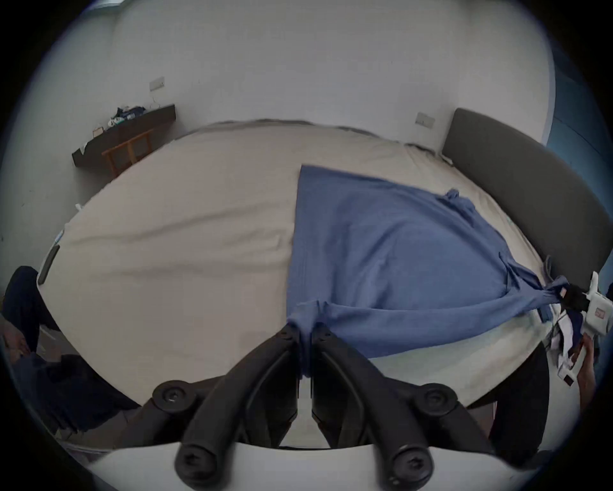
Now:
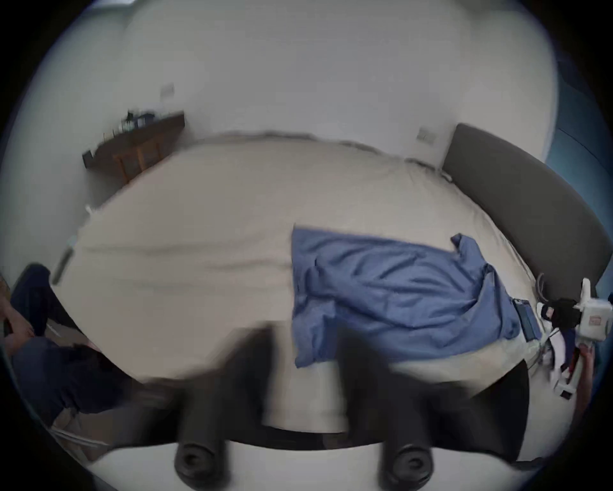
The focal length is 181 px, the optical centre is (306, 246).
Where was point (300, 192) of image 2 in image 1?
[298, 170]
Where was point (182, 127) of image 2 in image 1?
[173, 121]
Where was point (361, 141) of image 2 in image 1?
[358, 126]
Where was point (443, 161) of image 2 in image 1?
[442, 145]
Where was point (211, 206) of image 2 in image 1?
[201, 187]
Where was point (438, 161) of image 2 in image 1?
[437, 146]
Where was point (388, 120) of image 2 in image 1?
[385, 104]
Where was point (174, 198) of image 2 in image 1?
[163, 184]
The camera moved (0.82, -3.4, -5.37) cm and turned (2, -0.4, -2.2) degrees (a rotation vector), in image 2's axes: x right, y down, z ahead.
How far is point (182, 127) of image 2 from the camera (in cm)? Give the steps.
In image 1: (173, 121)
Lens distortion: too large to triangulate
Depth ≈ 108.6 cm
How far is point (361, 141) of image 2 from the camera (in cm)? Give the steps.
In image 1: (358, 126)
Lens distortion: too large to triangulate
Depth ≈ 122.1 cm
